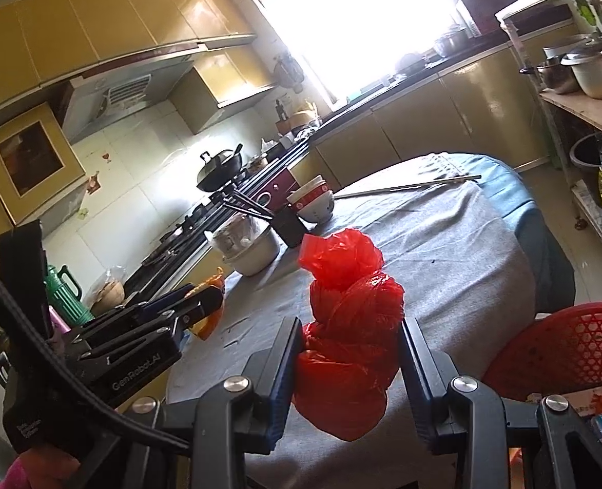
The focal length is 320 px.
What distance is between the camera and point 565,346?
0.847ft

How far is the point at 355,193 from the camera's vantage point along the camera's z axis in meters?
0.897

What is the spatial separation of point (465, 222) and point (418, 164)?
38.9 cm

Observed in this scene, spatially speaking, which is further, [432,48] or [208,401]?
[432,48]

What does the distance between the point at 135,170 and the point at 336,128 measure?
118.0 cm

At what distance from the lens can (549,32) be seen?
2.954 feet

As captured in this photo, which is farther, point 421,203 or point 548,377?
point 421,203

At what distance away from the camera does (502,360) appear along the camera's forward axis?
0.269m

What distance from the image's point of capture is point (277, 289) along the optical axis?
693 mm

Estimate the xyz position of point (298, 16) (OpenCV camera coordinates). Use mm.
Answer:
(-84, -1712, 1931)

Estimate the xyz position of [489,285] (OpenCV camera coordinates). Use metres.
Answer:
(0.205, 0.046, 0.299)

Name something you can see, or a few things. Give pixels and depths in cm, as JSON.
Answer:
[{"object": "basket", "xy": [597, 341], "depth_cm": 22.9}, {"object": "knotted red plastic bag", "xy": [349, 341], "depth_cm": 11.4}, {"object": "peel", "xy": [210, 320], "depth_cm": 23.2}]

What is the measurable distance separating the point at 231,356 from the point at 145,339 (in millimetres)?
449

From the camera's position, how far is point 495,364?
269 mm

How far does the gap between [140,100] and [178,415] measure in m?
1.944

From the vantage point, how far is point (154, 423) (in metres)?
0.069

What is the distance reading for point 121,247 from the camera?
4.548 ft

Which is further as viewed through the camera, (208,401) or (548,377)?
(548,377)
